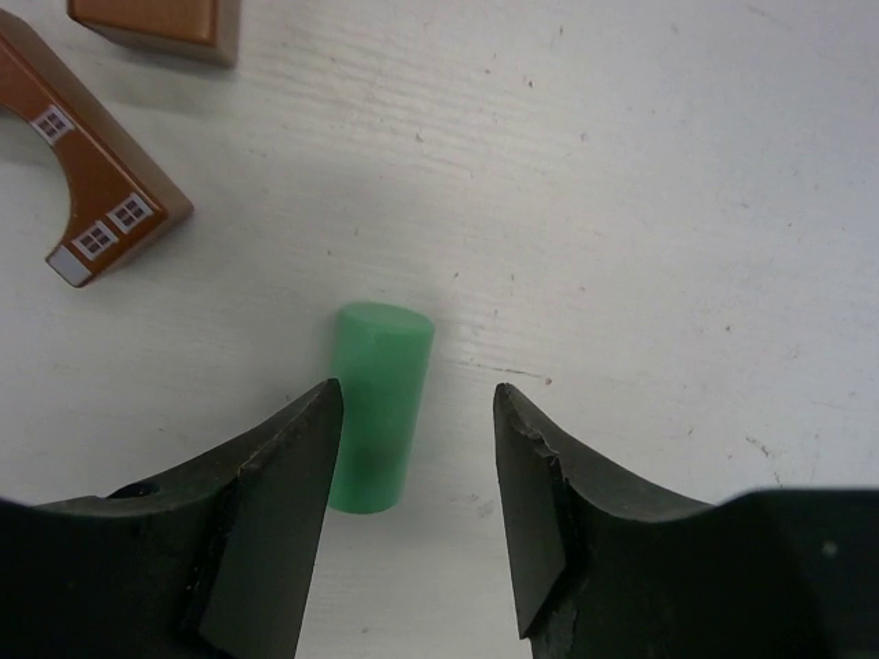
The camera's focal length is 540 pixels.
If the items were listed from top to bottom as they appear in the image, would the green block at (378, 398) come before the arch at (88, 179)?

no

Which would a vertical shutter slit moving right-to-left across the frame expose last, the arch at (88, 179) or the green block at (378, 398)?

the arch

